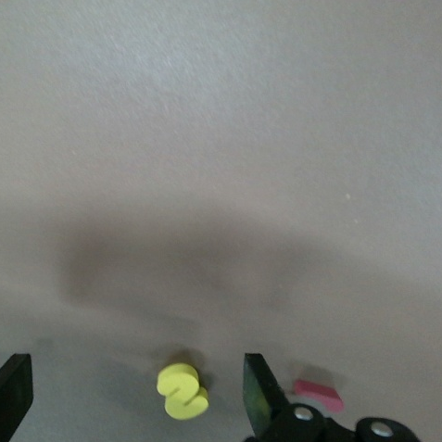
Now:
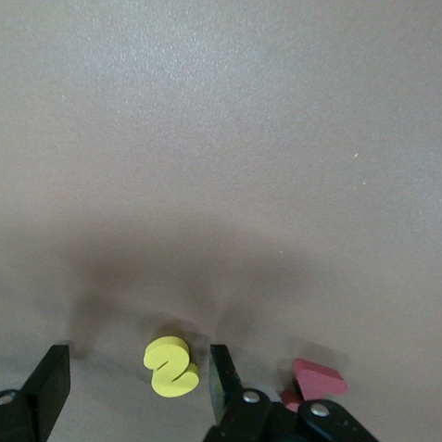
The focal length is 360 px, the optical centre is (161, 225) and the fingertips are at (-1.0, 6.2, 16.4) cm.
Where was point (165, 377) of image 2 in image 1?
[177, 402]
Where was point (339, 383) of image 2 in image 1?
[337, 402]
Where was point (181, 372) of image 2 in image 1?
[192, 397]
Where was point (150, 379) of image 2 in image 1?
[163, 404]
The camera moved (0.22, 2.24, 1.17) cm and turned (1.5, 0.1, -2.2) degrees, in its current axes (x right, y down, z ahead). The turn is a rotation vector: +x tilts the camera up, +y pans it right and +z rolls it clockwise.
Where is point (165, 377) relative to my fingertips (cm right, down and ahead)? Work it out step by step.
Match in image 1: (177, 402)
Lens distortion: small
With the camera's turn undone = (177, 402) rotated by (-1.5, -0.1, 2.2) degrees = (170, 414)
Shift in y = 414 - 377 = 37 px
Pixels from centre = 414 - 225 = 189 px
Depth = (focal length · move down - pixels from centre · move ahead) / shift = (360 · 2.24 - 189 · 1.17) / 37 = (806.4 - 221.13) / 37 = 585.27 / 37 = 15.8 cm
Right of the camera = (x - centre x) · depth / focal length = (165 - 161) · 15.8 / 360 = 0.2 cm
Down from the camera = (y - centre y) · depth / focal length = (377 - 225) · 15.8 / 360 = 6.7 cm
Offset = (right, down, depth) - fingertips = (0.2, 6.7, 15.8) - (-1.0, 6.2, 16.4) = (1.2, 0.5, -0.6) cm
Between the fingers? yes
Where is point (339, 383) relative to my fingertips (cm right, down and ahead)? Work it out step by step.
Match in image 1: (337, 402)
Lens distortion: small
With the camera's turn undone = (337, 402) rotated by (-1.5, -0.1, 2.2) degrees = (331, 420)
Shift in y = 420 - 383 = 37 px
Pixels from centre = 420 - 225 = 195 px
Depth = (focal length · move down - pixels from centre · move ahead) / shift = (360 · 2.24 - 195 · 1.17) / 37 = (806.4 - 228.15) / 37 = 578.25 / 37 = 15.6 cm
Right of the camera = (x - centre x) · depth / focal length = (339 - 161) · 15.6 / 360 = 7.7 cm
Down from the camera = (y - centre y) · depth / focal length = (383 - 225) · 15.6 / 360 = 6.8 cm
Offset = (right, down, depth) - fingertips = (7.7, 6.8, 15.6) - (-1.0, 6.2, 16.4) = (8.7, 0.6, -0.8) cm
Between the fingers? no
